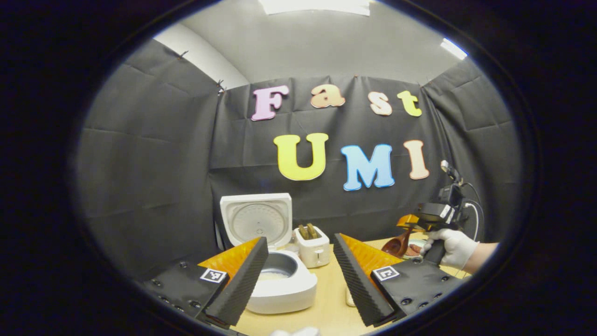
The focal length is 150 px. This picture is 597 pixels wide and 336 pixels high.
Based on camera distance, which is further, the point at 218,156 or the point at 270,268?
the point at 218,156

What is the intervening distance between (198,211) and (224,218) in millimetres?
564

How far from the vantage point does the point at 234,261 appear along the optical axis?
0.288 feet

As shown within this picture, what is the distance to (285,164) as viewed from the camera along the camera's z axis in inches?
38.43

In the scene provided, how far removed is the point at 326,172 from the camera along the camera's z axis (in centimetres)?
95.1

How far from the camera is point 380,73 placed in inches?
73.10

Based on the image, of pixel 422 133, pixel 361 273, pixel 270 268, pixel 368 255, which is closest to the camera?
pixel 361 273

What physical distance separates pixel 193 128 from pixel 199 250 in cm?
98.1

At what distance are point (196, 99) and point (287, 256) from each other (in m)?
1.304

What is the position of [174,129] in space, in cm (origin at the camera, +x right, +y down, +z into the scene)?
(-79.0, -29.8, 66.7)

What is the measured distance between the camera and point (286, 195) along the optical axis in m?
0.533

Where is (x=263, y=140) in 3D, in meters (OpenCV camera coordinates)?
(-0.246, -0.237, 1.015)

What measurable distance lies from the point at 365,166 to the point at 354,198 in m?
0.250

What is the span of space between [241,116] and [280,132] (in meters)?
0.373

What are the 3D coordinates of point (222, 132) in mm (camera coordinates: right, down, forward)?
(-611, -340, 1047)

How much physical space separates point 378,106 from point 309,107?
53.8 cm

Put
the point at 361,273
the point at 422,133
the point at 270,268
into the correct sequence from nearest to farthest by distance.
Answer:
the point at 361,273 < the point at 270,268 < the point at 422,133

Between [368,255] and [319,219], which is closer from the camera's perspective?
[368,255]

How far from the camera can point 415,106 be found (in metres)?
0.885

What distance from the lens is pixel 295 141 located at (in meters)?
0.984

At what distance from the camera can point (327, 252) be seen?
58.2cm

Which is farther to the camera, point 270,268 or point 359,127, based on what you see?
point 359,127

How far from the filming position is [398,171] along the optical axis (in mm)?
882
